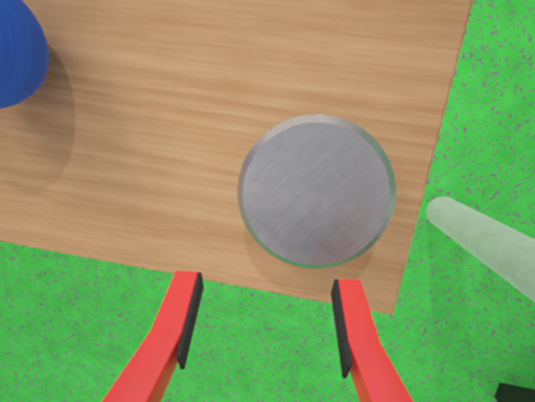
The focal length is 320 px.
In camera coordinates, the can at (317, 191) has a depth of 0.17 m.
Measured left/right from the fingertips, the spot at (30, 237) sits 0.18 m to the left.
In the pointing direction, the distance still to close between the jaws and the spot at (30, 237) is 0.07 m.
